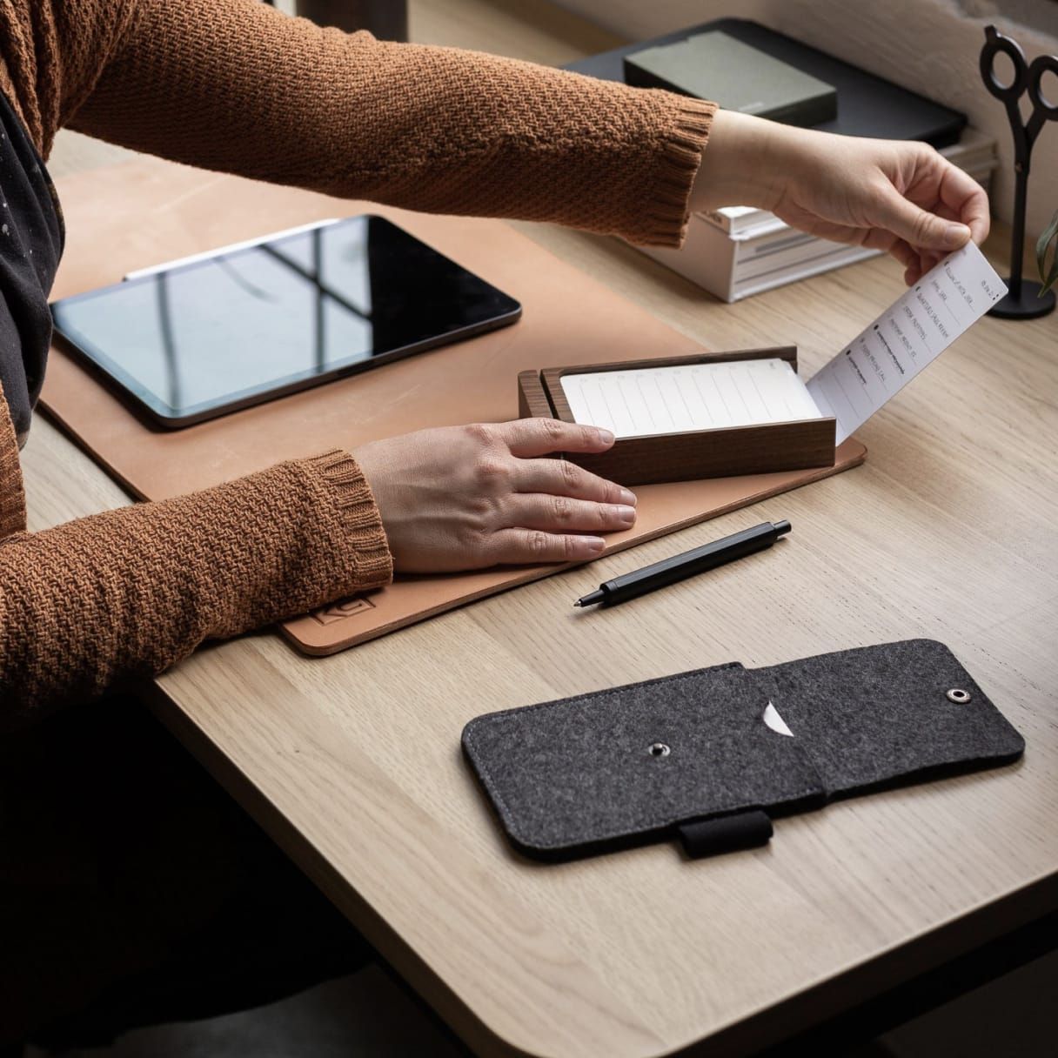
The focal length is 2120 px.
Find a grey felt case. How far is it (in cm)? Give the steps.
Position in the image: (729, 749)
Endpoints: (488, 787), (992, 706)
Size in pixels = √((992 - 488)² + (787 - 706)²) = 510 px
Physical size ≈ 26.6 cm
Distance = focal length × physical size / size in pixels = 2120 × 26.6 / 510 = 110.6 cm
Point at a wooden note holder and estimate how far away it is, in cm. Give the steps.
Position in the image: (686, 445)
Endpoints: (518, 410), (833, 447)
Size in pixels = √((833 - 518)² + (447 - 410)²) = 317 px
Physical size ≈ 19.2 cm
Distance = focal length × physical size / size in pixels = 2120 × 19.2 / 317 = 128.4 cm
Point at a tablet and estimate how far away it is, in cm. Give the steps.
Position in the image: (274, 317)
Endpoints: (74, 351), (505, 294)
Size in pixels = √((505 - 74)² + (351 - 294)²) = 435 px
Physical size ≈ 29.2 cm
Distance = focal length × physical size / size in pixels = 2120 × 29.2 / 435 = 142.3 cm
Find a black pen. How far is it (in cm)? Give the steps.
Position in the image: (686, 564)
Endpoints: (573, 604), (789, 525)
Size in pixels = √((789 - 573)² + (604 - 525)²) = 230 px
Physical size ≈ 13.2 cm
Distance = focal length × physical size / size in pixels = 2120 × 13.2 / 230 = 121.7 cm
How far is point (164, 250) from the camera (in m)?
1.507
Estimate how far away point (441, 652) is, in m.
1.177
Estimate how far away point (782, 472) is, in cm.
129.7
